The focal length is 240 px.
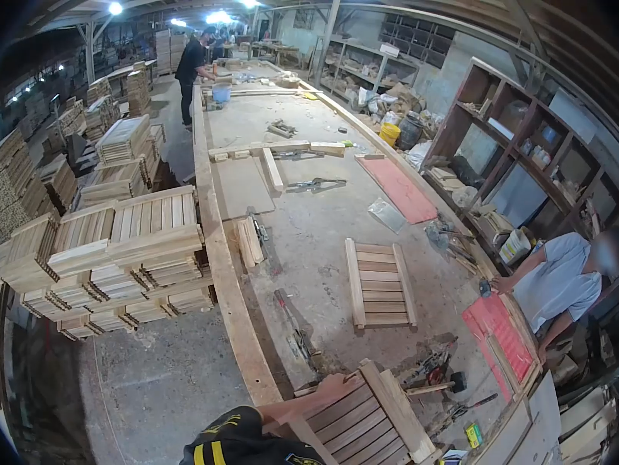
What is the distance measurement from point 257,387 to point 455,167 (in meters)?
3.676

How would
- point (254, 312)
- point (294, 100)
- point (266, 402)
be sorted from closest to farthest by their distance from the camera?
point (266, 402)
point (254, 312)
point (294, 100)

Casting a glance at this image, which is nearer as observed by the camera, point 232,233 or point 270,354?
point 270,354

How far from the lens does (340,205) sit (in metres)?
1.272

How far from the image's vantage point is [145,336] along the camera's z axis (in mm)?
1157

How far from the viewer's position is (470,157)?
3175mm

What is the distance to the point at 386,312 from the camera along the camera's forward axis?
2.939ft

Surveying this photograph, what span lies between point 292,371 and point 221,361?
79.0 cm

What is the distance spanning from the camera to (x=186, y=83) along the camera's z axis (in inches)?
91.56

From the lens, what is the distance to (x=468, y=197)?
2.516 meters

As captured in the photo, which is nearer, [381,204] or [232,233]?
[232,233]

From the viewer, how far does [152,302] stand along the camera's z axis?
108.1 centimetres

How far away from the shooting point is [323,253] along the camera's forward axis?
1.053m

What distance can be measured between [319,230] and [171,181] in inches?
68.94

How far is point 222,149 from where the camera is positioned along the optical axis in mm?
1396

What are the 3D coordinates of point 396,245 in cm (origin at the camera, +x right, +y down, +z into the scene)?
(45.1, 6.6, 116.9)

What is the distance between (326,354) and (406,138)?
132.04 inches

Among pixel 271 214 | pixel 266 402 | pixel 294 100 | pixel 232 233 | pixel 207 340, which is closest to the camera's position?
pixel 266 402

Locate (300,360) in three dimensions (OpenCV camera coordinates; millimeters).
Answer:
(-34, 439, 731)

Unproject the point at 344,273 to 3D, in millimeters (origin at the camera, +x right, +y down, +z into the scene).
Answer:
(149, 176, 1000)

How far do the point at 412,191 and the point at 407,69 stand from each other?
13.746 feet

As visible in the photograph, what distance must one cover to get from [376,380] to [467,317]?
2.346 ft

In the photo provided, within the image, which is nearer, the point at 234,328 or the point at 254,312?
the point at 234,328
